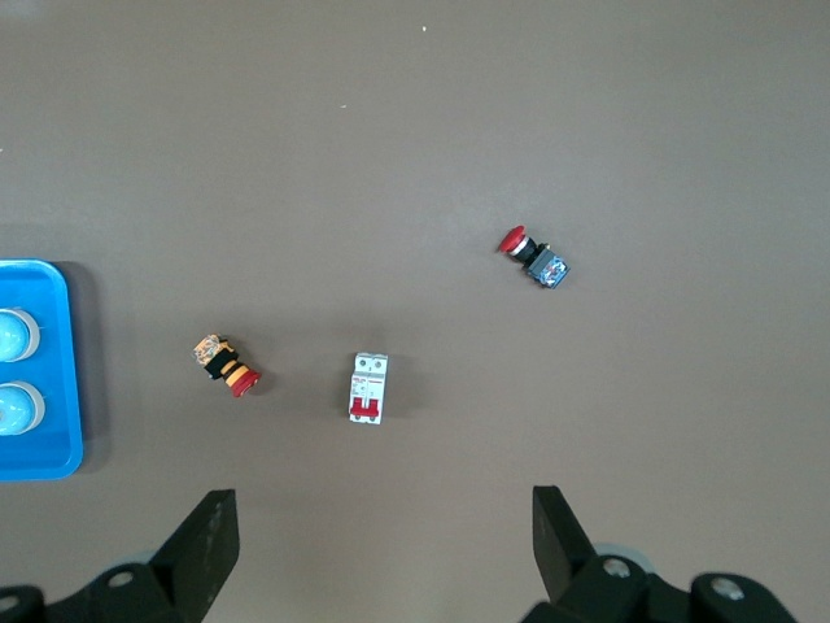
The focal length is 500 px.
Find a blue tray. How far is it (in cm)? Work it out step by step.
Position in the image: (47, 453)
Endpoints: (41, 261), (41, 479)
Size in the image = 479 - 261 = 218 px
Physical size ~ 26.1 cm
Distance from the camera = focal length * physical size / size in the image = 500 * 26.1 / 218 = 59.9 cm
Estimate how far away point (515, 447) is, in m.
0.628
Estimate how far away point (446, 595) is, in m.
0.650
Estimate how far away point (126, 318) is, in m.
0.606
